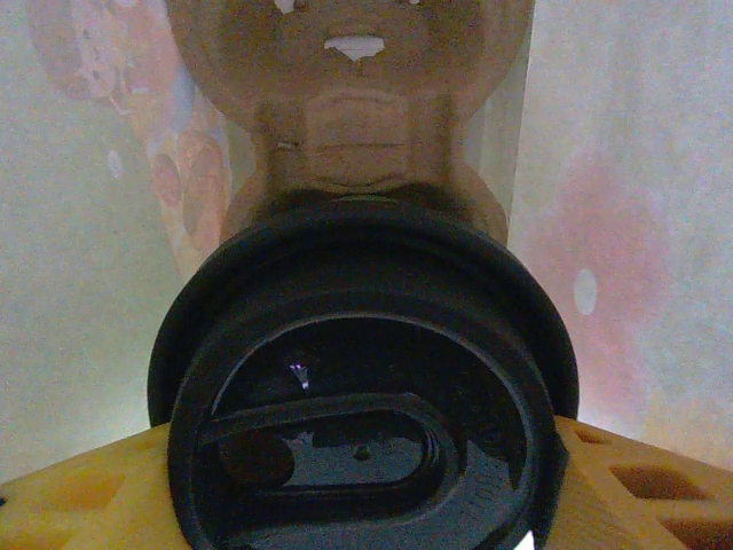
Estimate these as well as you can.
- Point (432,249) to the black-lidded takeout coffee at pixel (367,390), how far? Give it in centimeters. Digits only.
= 3
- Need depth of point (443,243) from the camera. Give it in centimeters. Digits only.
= 8
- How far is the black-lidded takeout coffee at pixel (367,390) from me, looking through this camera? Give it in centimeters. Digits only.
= 8
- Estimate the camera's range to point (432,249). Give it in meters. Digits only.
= 0.08
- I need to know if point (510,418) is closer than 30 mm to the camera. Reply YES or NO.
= NO
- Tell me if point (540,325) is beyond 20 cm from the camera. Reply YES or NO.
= NO
